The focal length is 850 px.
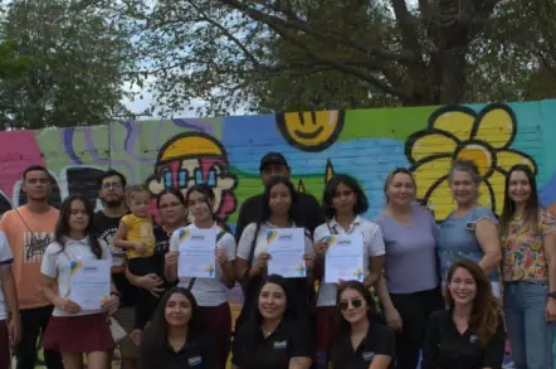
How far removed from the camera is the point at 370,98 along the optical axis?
48.8ft

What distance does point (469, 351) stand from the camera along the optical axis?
4.59 metres

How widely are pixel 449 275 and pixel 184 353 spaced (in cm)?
157

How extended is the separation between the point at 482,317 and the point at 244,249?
1449 millimetres

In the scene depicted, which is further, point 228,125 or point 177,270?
point 228,125

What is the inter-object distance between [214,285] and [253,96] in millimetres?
7046

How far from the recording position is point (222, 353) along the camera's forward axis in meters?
5.16

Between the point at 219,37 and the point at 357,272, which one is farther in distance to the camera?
the point at 219,37

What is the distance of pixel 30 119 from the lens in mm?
25036

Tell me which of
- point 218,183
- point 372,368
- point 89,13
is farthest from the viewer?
point 89,13

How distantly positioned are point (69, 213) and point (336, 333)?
6.01 ft

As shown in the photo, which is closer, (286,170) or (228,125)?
(286,170)

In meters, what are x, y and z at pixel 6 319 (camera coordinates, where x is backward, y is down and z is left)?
(-5.45, 0.87, 1.75)

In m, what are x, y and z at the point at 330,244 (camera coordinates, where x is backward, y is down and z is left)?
(-4.99, 0.36, -0.31)

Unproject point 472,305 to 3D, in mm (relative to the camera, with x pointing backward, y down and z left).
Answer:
(-4690, 667, -1073)

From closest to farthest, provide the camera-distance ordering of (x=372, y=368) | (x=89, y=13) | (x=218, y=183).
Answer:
1. (x=372, y=368)
2. (x=218, y=183)
3. (x=89, y=13)

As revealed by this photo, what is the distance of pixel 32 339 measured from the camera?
19.3 ft

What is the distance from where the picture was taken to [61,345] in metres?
5.25

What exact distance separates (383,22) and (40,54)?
11.9 meters

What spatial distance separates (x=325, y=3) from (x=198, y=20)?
1.74 metres

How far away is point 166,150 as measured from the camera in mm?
7344

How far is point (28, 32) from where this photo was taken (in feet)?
73.7

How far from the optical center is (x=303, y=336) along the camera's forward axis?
4.80 m
